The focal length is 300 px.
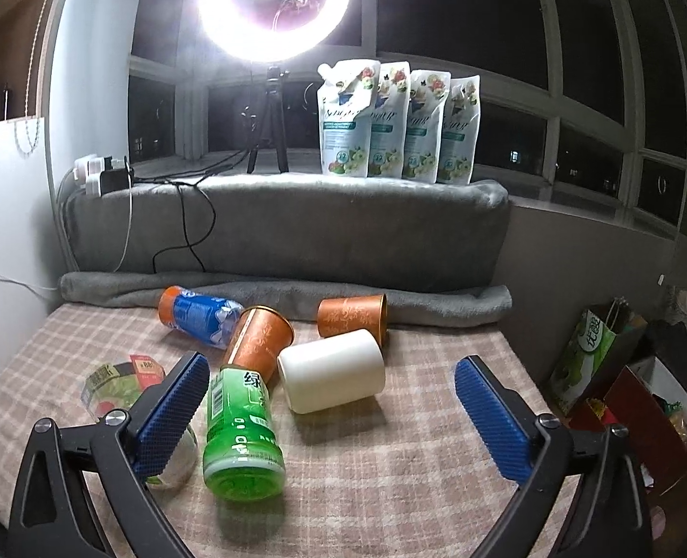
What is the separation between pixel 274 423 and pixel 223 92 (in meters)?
1.228

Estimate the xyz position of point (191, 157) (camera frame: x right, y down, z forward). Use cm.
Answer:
(-61.8, -49.8, 103.6)

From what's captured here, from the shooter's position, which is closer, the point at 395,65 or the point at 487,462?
the point at 487,462

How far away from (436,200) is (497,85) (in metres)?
1.016

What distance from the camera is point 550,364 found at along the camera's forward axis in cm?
57.9

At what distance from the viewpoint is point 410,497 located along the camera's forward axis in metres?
0.202

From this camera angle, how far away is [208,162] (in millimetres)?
1047

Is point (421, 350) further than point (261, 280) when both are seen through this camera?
No

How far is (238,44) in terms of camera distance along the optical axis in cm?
37.4

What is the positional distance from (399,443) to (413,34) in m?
1.311

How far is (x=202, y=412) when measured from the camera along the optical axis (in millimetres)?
274

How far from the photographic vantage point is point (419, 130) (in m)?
0.478

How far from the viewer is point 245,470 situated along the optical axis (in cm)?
16.8

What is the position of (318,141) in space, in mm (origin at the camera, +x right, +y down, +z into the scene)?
(-98, -553, 1108)

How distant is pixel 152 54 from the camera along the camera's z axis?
25.00 inches

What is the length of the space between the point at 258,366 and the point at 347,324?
0.126 m

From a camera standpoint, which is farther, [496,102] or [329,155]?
[496,102]
